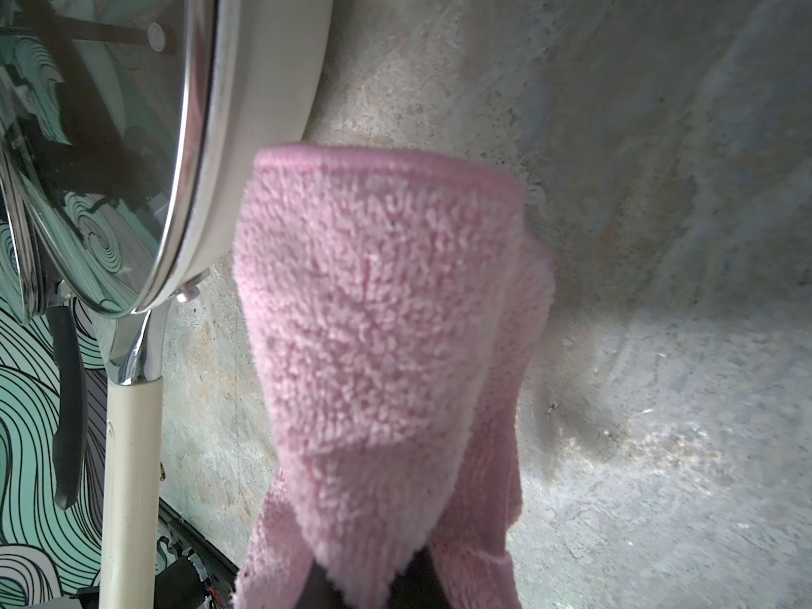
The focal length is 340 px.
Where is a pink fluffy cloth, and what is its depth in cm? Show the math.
Pixel: (396, 271)
Endpoints: (393, 150), (393, 579)
Apparent span = 579 - 150 = 429 px
Real span ≈ 7.3 cm
Depth = focal length × real span / apparent span = 340 × 7.3 / 429 = 5.8 cm
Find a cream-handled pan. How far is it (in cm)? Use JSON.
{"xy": [173, 136], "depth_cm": 9.3}
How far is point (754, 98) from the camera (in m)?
0.089
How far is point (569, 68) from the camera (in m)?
0.112
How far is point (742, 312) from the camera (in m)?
0.099
